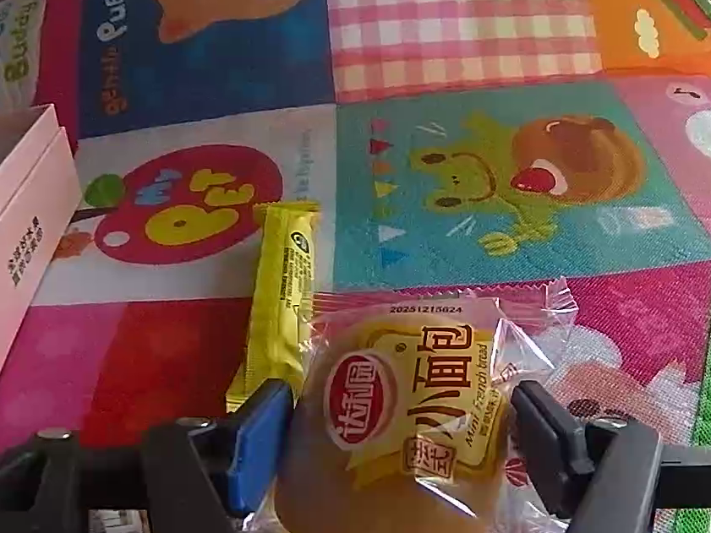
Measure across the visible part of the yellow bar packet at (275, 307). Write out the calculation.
True size ≈ 2.6 cm
Edge pixels: (252, 303), (313, 315)
Size in pixels = √((313 - 252)² + (315 - 303)²) = 62 px
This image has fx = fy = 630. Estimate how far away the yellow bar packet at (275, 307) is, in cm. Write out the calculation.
Distance from the camera = focal length · true size / size in pixels = 630 · 2.6 / 62 = 26.4 cm
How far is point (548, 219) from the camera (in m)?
0.33
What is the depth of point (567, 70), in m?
0.44
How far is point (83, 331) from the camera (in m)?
0.27
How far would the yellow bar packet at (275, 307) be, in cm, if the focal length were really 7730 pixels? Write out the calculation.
Distance from the camera = focal length · true size / size in pixels = 7730 · 2.6 / 62 = 324.2 cm
